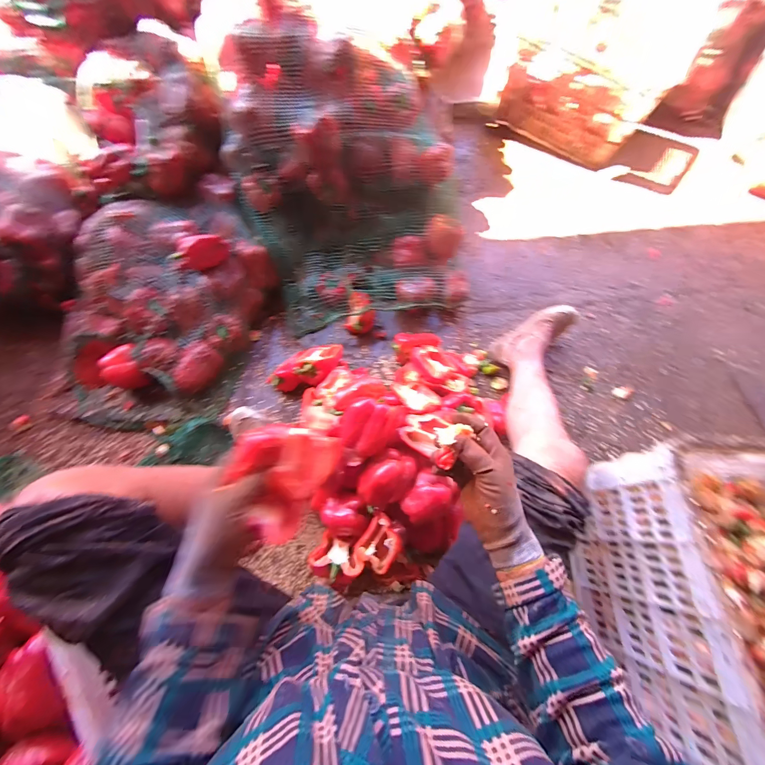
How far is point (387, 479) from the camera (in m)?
0.585
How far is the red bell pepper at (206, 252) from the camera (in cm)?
77.0
